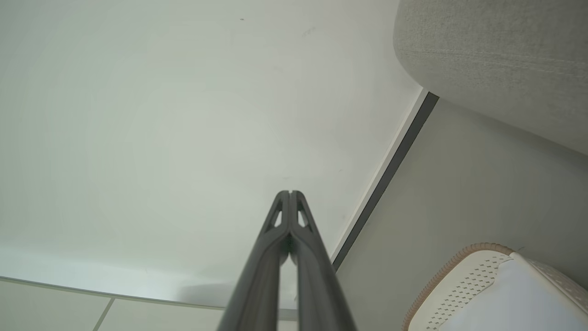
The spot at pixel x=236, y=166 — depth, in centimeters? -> 72.8 centimeters
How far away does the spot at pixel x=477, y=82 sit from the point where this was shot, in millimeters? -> 232 millimeters
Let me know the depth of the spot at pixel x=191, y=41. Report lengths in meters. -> 0.537 meters
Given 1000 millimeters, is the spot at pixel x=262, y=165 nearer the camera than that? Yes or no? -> yes
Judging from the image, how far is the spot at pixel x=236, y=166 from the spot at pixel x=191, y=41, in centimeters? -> 35.4 centimeters
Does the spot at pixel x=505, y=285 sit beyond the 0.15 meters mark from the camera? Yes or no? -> yes
